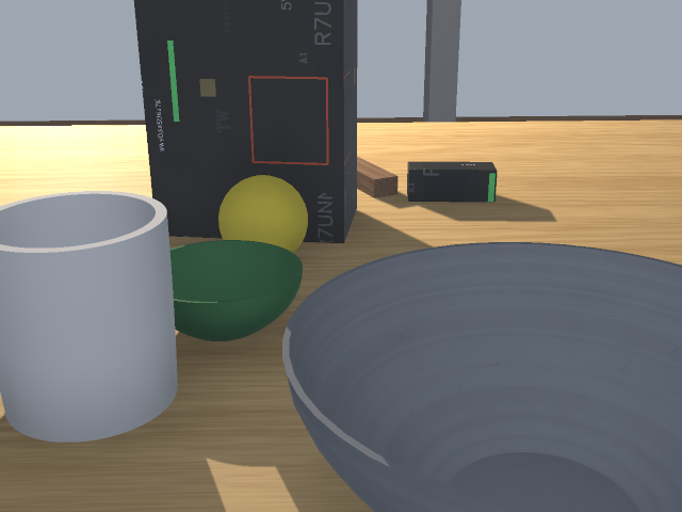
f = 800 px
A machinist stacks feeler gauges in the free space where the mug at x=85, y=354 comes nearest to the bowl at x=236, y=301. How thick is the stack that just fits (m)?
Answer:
0.005
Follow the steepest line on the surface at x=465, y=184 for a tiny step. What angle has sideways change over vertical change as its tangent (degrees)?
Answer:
0
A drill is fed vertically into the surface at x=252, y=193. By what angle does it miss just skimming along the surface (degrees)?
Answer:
53
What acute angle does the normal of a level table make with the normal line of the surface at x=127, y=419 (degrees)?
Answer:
88
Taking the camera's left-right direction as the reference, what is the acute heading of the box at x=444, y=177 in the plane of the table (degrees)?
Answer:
2
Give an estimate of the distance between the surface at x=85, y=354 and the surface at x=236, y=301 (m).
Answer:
0.089
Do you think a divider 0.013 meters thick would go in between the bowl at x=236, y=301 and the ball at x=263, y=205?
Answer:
Yes.
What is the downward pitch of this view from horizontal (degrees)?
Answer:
21
